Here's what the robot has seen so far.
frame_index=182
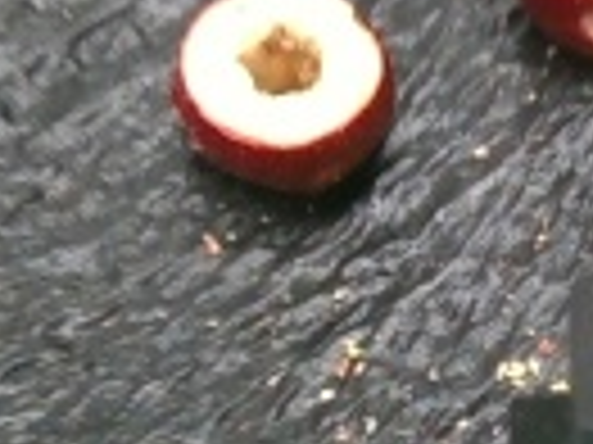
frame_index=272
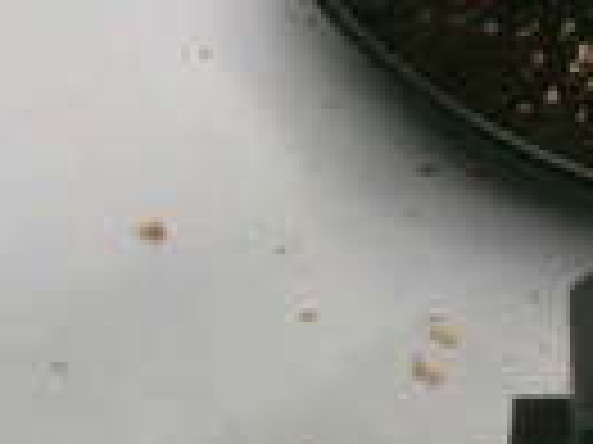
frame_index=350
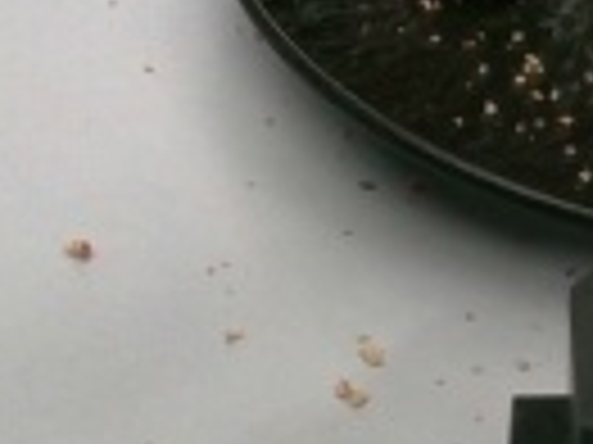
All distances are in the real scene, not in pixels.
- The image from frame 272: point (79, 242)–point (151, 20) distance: 60 millimetres
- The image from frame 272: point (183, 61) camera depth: 211 millimetres
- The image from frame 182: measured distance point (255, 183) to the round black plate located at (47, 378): 37 millimetres
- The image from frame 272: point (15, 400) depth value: 160 millimetres
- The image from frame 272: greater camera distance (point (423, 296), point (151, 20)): Point (151, 20)
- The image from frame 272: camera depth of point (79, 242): 181 millimetres
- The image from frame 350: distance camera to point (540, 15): 202 millimetres
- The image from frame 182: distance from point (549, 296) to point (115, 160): 65 millimetres
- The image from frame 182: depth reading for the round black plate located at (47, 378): 136 millimetres
